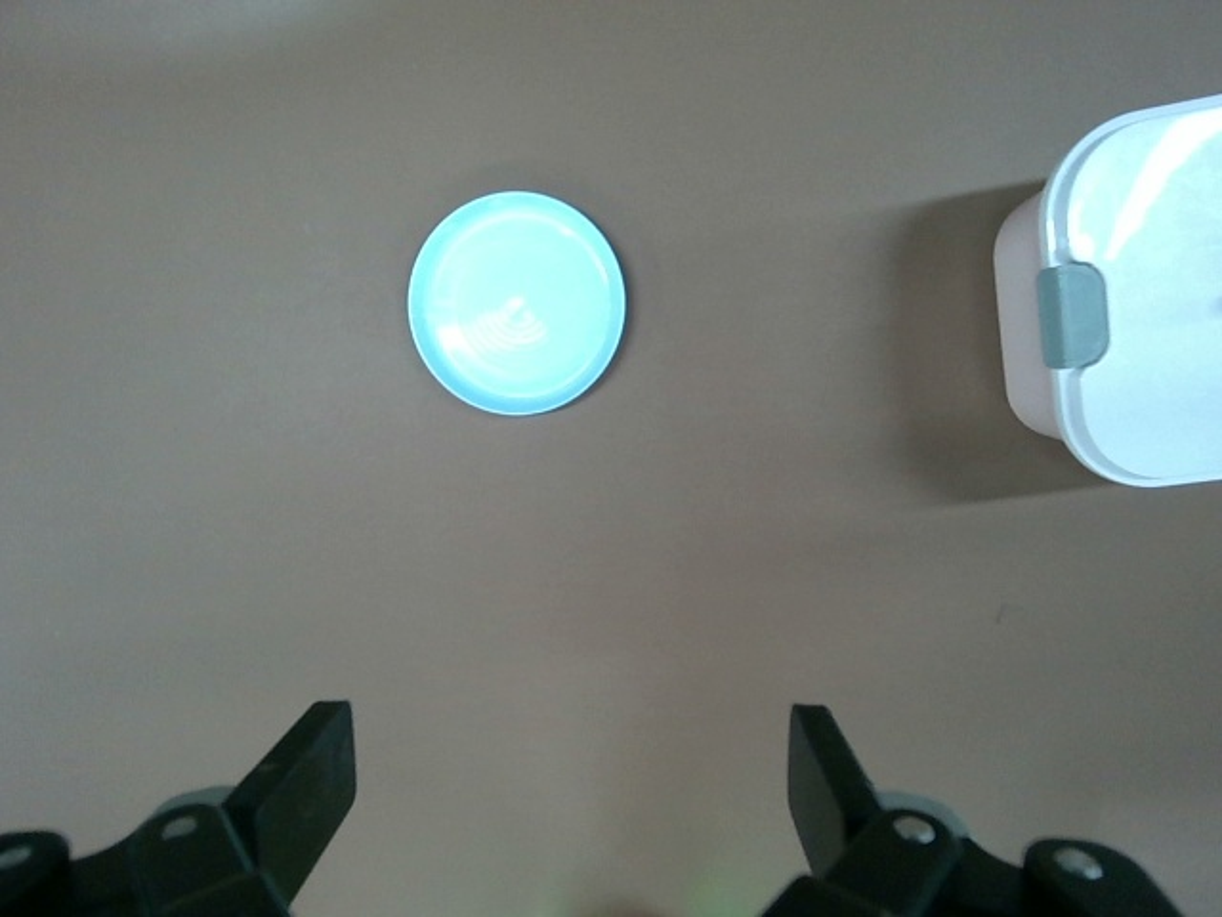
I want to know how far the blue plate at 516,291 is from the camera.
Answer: 0.64m
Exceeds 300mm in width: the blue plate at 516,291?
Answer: no
